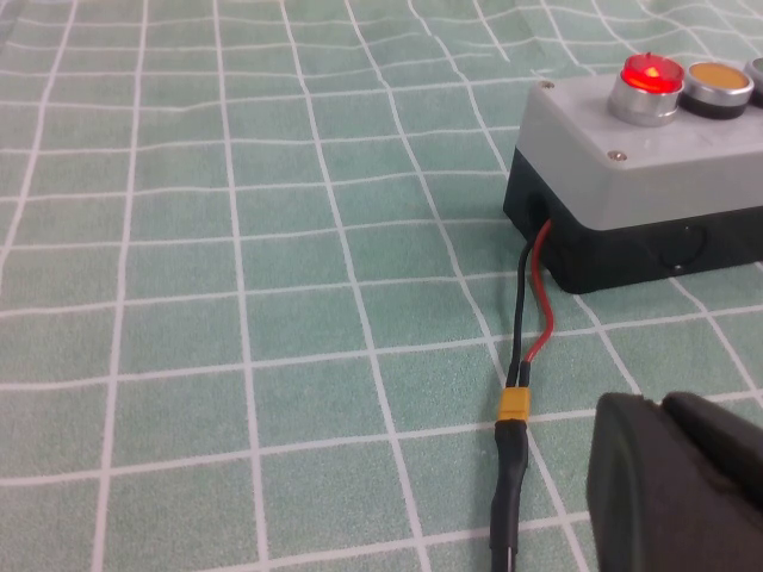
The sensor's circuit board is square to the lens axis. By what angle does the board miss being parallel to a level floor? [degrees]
47
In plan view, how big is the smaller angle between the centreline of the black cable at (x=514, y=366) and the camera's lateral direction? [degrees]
77
